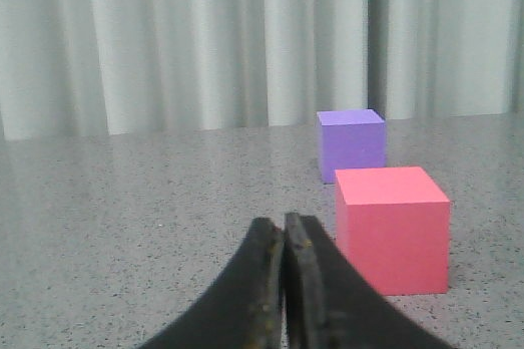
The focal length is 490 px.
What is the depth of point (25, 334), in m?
0.282
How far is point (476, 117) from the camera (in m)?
0.714
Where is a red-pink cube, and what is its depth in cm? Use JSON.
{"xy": [394, 212], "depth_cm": 28.6}
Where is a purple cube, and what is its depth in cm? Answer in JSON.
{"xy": [352, 134], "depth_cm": 47.4}
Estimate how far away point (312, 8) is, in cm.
70.7
